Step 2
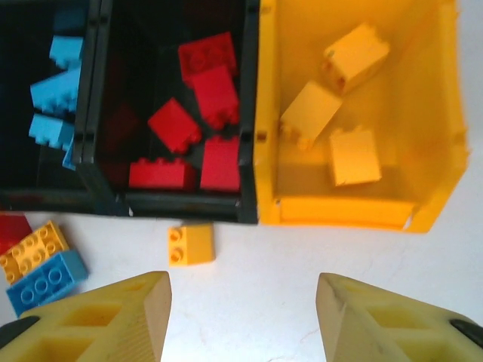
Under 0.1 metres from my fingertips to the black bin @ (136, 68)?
No.
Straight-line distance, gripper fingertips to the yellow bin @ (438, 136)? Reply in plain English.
I estimate 0.161 metres.
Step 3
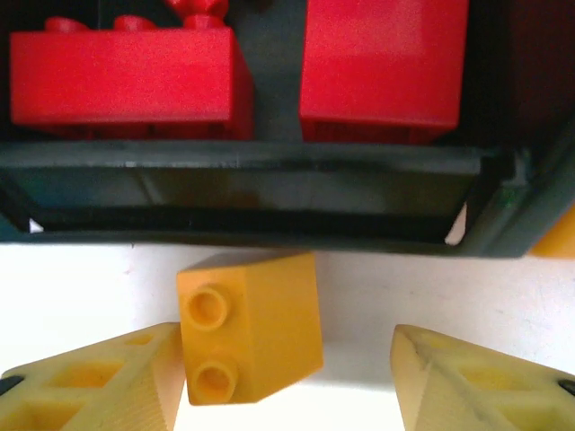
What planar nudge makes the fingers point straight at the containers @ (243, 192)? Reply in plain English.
0.009 metres left and 0.046 metres up to line up with the containers @ (243, 192).
